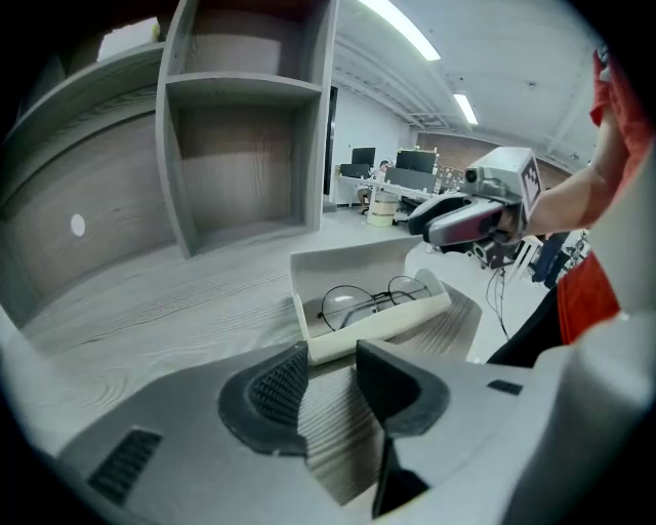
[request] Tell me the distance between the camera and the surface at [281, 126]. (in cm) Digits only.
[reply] 27.8
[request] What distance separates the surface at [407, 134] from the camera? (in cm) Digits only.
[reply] 316.6
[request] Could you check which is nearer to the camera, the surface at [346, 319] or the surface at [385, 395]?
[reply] surface at [385, 395]
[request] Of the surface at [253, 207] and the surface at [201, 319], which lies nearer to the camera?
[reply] surface at [201, 319]
